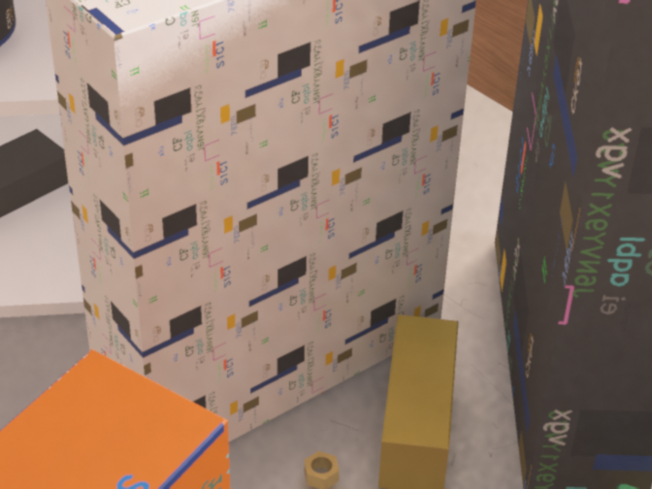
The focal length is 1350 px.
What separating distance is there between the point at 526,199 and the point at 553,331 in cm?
11.1

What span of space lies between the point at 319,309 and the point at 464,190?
0.209m

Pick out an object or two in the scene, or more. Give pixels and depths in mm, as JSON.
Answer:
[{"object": "nut", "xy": [323, 463], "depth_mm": 675}, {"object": "block", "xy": [419, 404], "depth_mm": 664}]

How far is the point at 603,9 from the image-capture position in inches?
20.06

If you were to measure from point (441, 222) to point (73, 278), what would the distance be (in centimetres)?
21.6

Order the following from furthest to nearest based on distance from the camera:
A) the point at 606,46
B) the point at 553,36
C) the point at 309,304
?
the point at 309,304 > the point at 553,36 > the point at 606,46

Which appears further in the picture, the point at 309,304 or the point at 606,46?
the point at 309,304

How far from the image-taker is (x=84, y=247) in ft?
2.027

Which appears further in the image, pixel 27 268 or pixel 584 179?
pixel 27 268

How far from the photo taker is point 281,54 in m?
0.560

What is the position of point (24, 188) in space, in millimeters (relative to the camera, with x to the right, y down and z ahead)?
(-180, -33, 808)

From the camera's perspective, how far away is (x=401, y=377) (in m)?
0.677

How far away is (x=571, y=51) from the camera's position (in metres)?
0.572

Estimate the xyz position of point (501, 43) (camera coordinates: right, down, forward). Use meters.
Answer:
(0.354, -0.407, 2.741)

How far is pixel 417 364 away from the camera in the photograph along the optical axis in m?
0.684

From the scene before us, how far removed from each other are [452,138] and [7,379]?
0.878 feet

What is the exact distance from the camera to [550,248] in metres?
0.611

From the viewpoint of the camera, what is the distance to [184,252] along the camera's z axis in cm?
59.0
